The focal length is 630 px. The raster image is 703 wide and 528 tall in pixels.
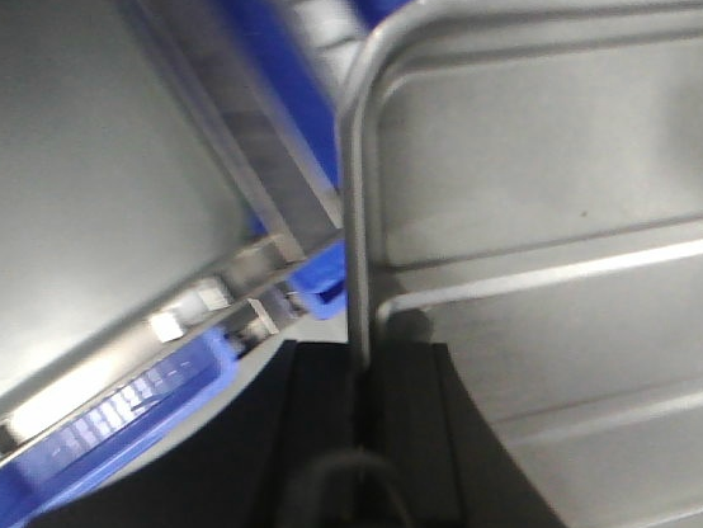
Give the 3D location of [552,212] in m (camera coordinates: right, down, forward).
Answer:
(0.043, -0.011, 0.134)

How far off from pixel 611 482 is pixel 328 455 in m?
0.11

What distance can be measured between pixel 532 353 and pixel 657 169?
4.9cm

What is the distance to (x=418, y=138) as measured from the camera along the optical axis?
11.5 cm

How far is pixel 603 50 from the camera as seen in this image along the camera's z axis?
0.12 m

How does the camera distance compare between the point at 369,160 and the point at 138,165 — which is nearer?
the point at 369,160

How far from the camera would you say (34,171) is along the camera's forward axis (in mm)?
324

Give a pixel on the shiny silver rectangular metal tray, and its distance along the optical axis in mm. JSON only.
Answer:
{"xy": [569, 229], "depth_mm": 138}

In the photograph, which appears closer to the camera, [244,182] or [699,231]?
[699,231]

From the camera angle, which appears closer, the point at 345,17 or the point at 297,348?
the point at 297,348

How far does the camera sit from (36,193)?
32.4 cm

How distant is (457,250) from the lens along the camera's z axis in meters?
0.13

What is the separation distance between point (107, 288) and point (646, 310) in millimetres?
270

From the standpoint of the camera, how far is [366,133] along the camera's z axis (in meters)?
0.11

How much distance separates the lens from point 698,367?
0.16m

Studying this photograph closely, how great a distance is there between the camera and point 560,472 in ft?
0.52

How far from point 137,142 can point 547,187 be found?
0.860ft

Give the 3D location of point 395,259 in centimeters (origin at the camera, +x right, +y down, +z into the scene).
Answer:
(0.9, -0.1, 12.7)
